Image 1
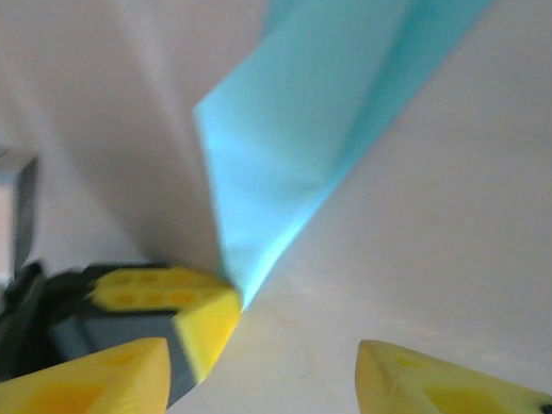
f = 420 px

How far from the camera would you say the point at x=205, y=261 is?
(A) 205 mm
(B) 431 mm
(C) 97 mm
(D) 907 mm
(A)

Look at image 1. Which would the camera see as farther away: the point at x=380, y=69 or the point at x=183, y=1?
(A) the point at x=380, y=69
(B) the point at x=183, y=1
(B)

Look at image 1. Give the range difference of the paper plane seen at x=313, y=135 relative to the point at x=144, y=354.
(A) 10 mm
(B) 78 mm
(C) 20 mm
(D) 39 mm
(B)

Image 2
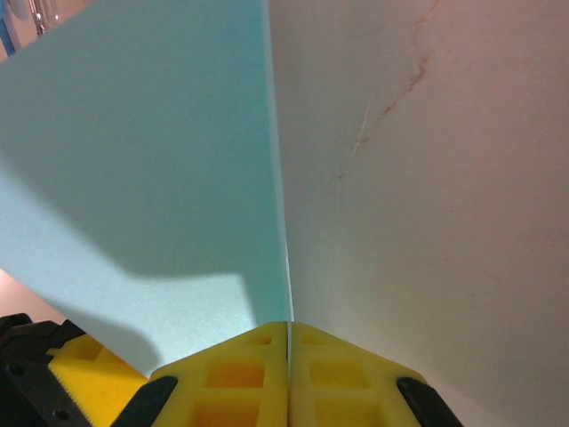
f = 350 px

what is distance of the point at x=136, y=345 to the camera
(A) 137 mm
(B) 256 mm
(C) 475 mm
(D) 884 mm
(A)

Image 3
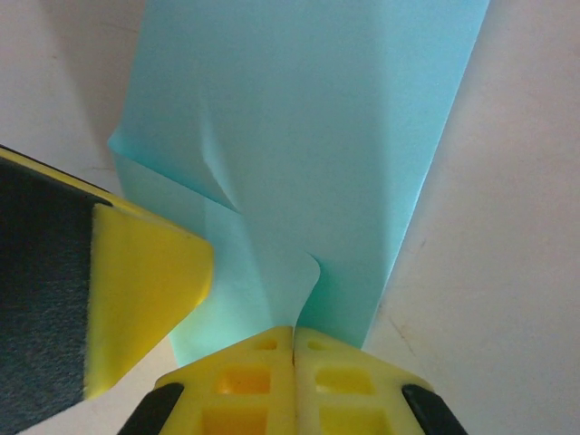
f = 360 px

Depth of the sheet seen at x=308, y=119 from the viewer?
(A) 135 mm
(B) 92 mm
(B)

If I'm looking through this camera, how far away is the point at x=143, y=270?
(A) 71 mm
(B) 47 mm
(A)

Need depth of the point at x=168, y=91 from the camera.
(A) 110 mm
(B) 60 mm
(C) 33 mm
(A)

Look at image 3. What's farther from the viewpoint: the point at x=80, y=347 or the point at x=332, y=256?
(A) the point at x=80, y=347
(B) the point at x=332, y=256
(B)

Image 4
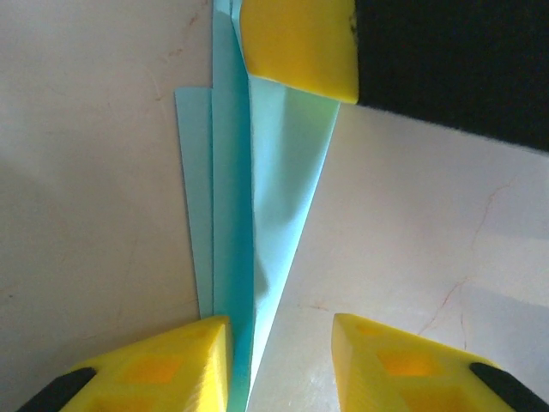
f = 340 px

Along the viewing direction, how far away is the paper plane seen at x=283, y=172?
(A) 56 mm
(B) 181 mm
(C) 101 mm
(C)

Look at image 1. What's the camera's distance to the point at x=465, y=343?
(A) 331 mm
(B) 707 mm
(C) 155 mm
(C)

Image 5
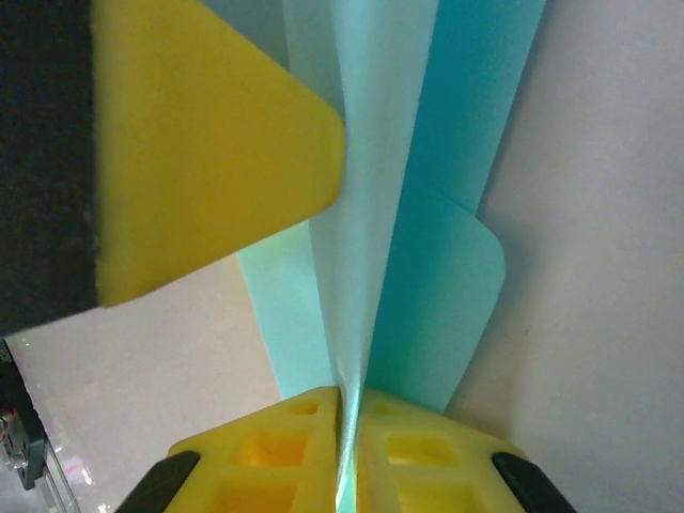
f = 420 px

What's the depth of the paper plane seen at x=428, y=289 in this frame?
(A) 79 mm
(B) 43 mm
(A)

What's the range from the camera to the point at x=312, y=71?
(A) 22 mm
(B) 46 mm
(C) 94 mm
(C)

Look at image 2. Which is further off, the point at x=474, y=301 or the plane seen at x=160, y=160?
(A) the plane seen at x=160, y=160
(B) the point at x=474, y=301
(A)

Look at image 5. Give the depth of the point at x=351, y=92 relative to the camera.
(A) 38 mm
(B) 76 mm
(B)

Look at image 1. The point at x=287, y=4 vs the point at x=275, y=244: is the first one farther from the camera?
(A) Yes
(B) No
(B)

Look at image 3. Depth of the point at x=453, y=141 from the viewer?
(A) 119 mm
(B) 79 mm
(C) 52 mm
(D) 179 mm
(B)

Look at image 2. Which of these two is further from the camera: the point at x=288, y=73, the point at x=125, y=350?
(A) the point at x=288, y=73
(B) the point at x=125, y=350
(B)

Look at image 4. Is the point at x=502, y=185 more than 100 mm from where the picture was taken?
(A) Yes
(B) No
(A)

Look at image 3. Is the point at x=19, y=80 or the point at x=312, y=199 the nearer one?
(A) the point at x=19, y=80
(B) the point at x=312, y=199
(B)

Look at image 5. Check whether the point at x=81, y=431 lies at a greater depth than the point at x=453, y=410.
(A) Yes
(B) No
(A)

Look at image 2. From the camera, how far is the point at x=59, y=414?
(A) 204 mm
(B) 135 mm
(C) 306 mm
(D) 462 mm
(B)

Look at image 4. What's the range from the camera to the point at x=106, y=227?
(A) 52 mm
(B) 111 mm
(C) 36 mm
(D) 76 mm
(D)

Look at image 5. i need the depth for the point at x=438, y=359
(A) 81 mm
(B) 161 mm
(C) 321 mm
(A)

